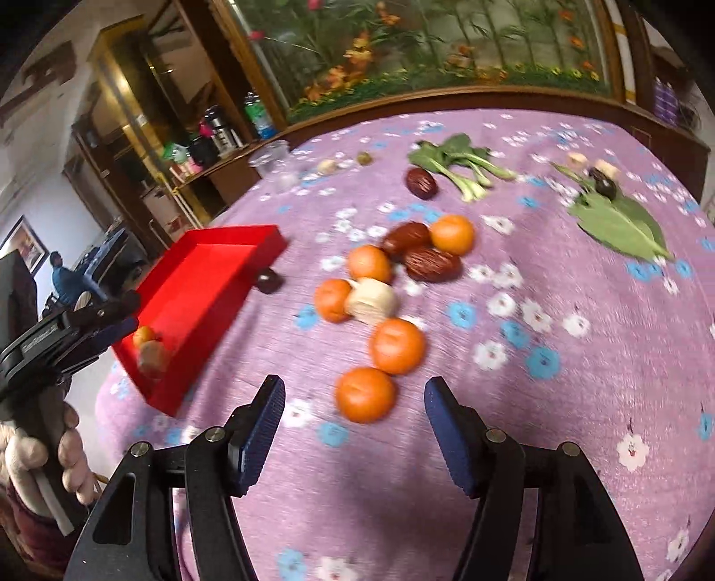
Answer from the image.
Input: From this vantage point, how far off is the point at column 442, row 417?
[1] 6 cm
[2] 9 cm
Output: [2] 9 cm
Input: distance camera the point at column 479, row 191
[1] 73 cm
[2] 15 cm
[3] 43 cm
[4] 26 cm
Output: [4] 26 cm
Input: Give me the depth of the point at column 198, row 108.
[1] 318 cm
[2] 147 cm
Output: [2] 147 cm
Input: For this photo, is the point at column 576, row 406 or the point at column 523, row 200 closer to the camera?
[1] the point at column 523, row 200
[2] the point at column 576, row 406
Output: [2] the point at column 576, row 406
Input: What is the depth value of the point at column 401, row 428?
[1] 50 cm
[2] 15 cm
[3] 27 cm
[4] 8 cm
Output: [2] 15 cm
